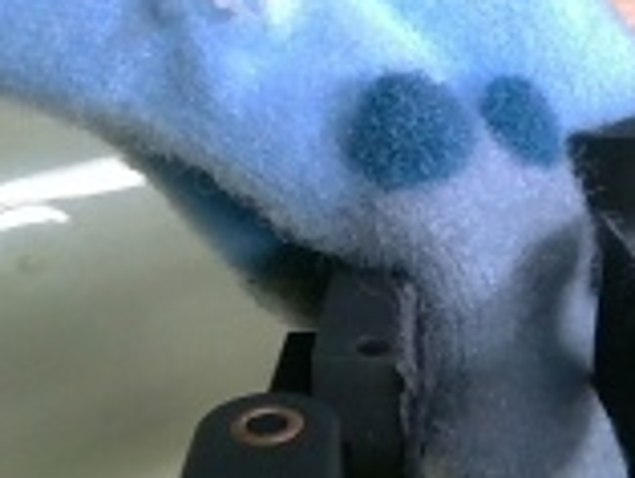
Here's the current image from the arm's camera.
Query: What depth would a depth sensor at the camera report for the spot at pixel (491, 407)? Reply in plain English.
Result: It's about 11.4 cm away.
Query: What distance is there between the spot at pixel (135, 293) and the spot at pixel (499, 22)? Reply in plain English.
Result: My estimate is 12.5 cm.
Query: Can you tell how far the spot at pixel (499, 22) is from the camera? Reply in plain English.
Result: Close to 11.9 cm.
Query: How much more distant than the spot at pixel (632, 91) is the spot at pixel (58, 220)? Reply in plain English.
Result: Roughly 9.3 cm.
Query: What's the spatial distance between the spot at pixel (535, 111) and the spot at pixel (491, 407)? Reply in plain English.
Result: Around 4.0 cm, point to point.
